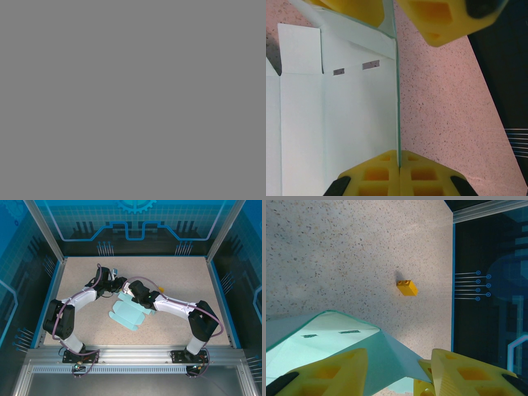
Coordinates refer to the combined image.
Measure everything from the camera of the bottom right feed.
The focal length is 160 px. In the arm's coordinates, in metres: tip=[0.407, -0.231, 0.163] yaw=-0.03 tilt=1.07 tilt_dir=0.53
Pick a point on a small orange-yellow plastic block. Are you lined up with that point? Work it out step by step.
Small orange-yellow plastic block: pixel (407, 287)
Where the gripper would land if lowered vertically: (298, 331)
Error right in the picture: about 0.209 m
Error up in the picture: about 0.058 m
Picture right, in the arm's axes = (cos(yaw), sin(yaw)) = (cos(-0.03), sin(-0.03)) = (1.000, -0.030)
Picture up, in the arm's axes = (-sin(yaw), cos(yaw)) = (0.030, 1.000)
Move = error right * picture right + error up * picture up = 0.209 * (1.000, -0.030) + 0.058 * (0.030, 1.000) = (0.211, 0.052) m
New position = tip + move = (0.407, -0.231) + (0.211, 0.052) = (0.618, -0.179) m
Distance to move = sqrt(0.211^2 + 0.052^2) = 0.217 m
Lined up (within 0.02 m)? 0.217 >= 0.02, so no
